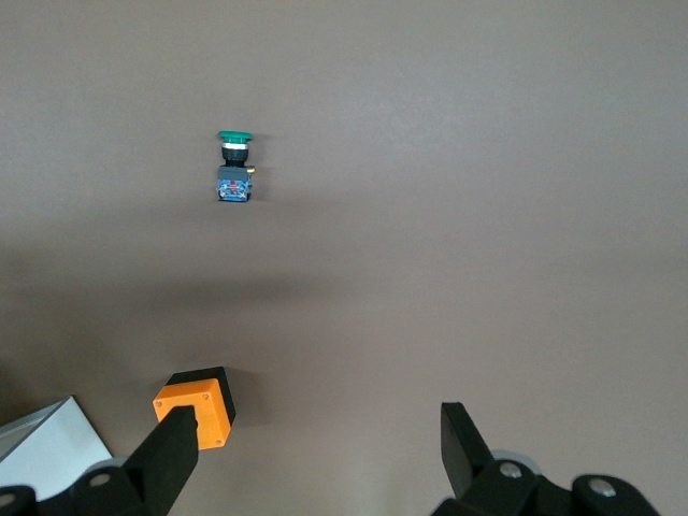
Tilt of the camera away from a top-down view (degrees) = 14
